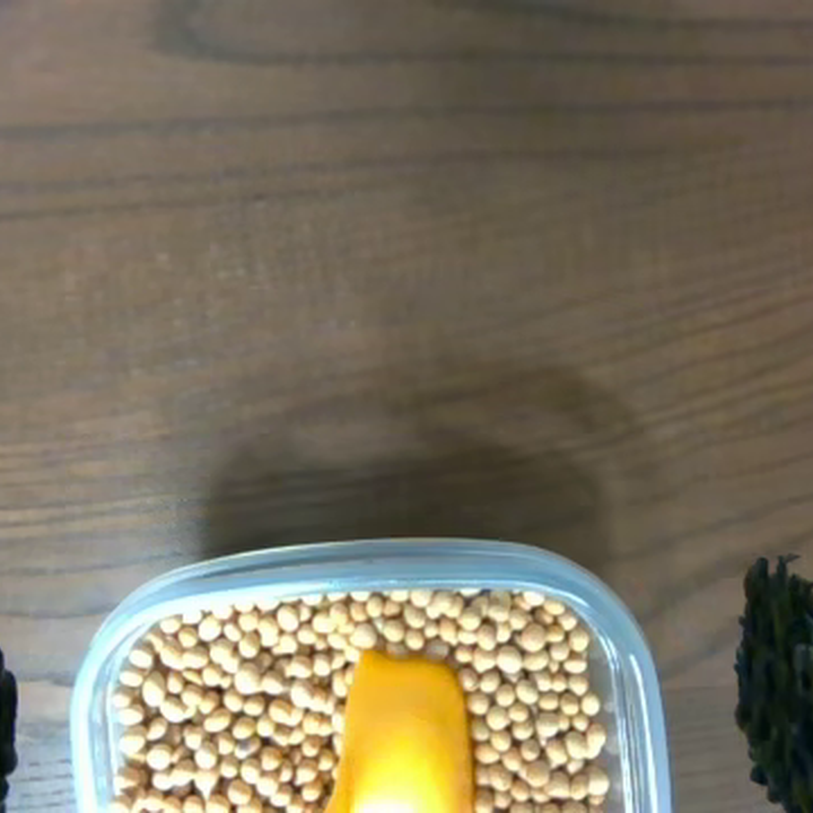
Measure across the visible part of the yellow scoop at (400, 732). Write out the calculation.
True size ≈ 3.4 cm
Endpoints: (344, 732), (468, 732)
Size in the image = 468 - 344 = 124 px
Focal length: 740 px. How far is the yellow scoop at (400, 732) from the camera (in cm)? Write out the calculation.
Distance from the camera = focal length · true size / size in the image = 740 · 3.4 / 124 = 20.3 cm
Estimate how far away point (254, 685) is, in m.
0.21
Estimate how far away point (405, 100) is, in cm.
26.2
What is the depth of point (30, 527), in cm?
27.5
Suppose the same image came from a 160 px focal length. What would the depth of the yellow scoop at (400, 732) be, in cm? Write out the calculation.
Distance from the camera = focal length · true size / size in the image = 160 · 3.4 / 124 = 4.4 cm
